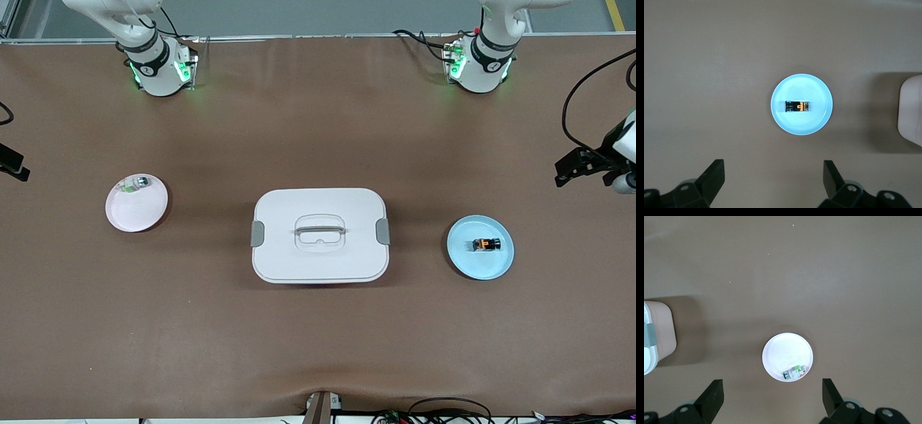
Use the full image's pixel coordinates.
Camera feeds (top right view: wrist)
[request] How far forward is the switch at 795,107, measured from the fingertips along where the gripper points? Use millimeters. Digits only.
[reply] 323
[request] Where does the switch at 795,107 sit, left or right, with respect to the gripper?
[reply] right
